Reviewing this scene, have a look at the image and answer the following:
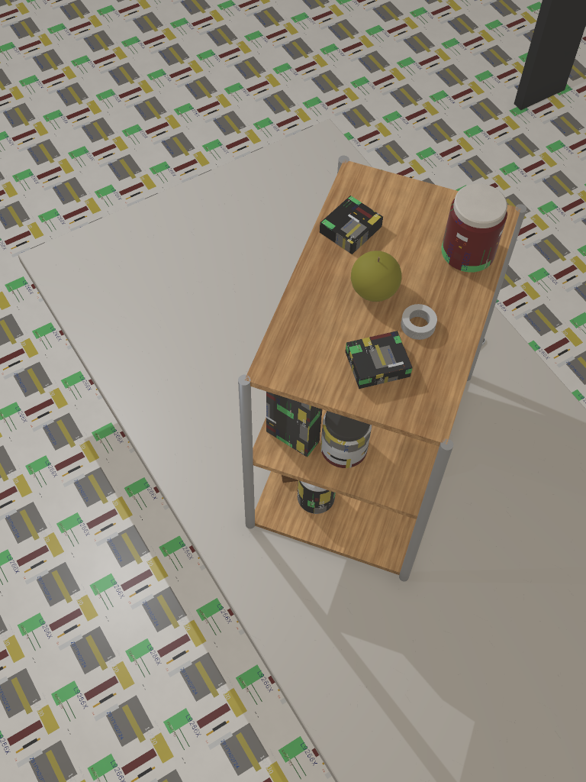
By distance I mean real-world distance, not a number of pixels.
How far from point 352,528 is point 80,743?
96.8 cm

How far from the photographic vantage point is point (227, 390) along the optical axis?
82.82 inches

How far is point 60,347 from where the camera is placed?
297.3cm

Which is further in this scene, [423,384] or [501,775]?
[501,775]

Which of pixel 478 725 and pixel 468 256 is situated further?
pixel 478 725

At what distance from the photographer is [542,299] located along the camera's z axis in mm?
3101

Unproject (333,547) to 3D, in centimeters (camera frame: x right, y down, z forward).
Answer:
(7.7, 30.0, 191.3)

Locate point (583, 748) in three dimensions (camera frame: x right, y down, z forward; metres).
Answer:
(0.508, 0.625, 1.743)

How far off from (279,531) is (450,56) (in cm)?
237.5

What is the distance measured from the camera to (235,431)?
205.3 centimetres

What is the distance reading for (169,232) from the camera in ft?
7.617

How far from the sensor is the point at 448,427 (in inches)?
57.17

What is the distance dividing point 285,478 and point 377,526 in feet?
0.663

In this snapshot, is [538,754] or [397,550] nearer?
[538,754]

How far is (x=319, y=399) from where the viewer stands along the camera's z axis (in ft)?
4.829

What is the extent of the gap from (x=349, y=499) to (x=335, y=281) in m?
0.545

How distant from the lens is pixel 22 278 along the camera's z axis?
10.180ft
